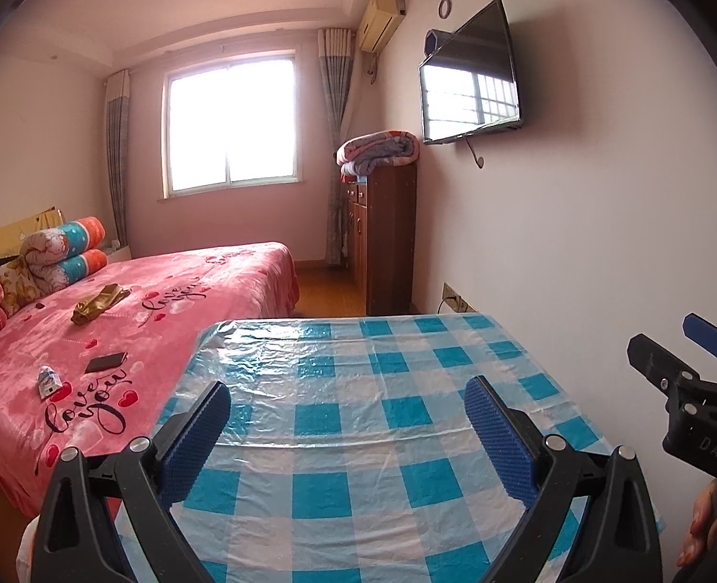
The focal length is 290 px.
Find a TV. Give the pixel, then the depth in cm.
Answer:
[470, 79], 75.4 cm

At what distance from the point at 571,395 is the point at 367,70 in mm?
2940

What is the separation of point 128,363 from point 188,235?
7.878 feet

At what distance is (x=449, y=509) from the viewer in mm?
215

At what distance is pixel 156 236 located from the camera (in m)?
2.46

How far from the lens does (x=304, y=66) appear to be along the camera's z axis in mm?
2154

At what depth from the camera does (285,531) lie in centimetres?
19.1

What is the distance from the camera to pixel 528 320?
79.8cm

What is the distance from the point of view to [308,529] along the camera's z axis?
0.20 metres

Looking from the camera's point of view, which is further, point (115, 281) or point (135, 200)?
point (135, 200)

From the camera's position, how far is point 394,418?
0.34 m

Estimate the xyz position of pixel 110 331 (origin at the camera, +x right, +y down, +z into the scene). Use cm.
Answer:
(-82.6, 12.7, 70.6)

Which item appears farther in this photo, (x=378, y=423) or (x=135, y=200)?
(x=135, y=200)

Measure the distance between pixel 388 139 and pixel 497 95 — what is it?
0.93 m

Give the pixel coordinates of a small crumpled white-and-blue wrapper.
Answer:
[47, 381]

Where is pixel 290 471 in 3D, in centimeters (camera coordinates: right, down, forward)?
(-7.0, 18.8, 25.9)

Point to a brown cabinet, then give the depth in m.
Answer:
(385,237), 1.760 m

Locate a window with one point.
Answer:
[230,127]

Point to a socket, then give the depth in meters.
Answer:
[456, 303], 1.283 meters

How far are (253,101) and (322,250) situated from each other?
169.7 cm

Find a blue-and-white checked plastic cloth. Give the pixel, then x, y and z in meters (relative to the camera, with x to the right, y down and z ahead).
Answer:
(351,370), at (-0.010, 0.120, 0.435)

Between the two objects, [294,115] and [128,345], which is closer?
[128,345]

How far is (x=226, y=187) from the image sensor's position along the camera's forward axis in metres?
2.49
